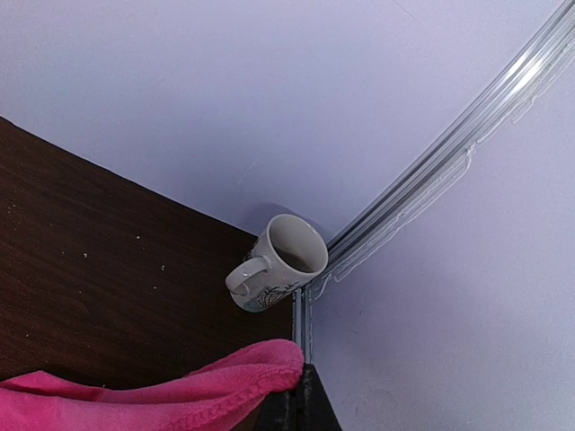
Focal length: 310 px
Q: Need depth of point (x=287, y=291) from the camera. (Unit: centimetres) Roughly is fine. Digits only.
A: 39
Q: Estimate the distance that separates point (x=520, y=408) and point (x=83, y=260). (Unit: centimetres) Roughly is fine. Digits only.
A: 52
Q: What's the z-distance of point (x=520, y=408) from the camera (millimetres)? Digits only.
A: 184
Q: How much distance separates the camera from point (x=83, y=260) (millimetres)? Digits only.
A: 332
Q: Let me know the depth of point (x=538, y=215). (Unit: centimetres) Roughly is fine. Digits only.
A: 25
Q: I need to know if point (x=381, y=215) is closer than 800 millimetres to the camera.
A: Yep
